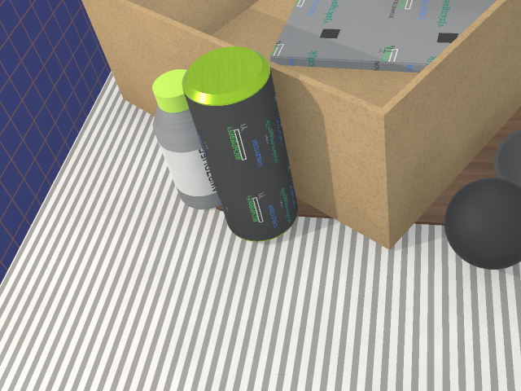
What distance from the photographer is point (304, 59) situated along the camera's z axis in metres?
0.576

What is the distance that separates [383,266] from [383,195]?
57mm

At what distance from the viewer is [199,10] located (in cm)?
61.6

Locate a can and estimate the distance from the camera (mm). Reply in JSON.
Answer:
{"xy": [242, 140], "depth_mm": 383}

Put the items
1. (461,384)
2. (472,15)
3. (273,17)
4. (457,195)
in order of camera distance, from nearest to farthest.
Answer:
(461,384) → (457,195) → (472,15) → (273,17)

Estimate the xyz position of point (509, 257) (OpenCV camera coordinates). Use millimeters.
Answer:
(146, 36, 379)

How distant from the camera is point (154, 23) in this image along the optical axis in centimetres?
46.3

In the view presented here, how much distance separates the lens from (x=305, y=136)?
0.417 meters

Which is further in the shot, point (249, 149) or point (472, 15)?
point (472, 15)

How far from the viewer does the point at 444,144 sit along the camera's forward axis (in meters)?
0.425

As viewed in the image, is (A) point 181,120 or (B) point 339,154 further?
(A) point 181,120

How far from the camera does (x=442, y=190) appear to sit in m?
0.458

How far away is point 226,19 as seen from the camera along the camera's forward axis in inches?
25.51

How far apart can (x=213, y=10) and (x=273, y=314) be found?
13.28 inches

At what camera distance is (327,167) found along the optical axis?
422mm

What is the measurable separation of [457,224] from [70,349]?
0.862 ft

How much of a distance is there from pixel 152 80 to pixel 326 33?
172mm

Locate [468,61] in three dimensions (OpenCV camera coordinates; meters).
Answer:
(0.128, -0.082, 0.396)
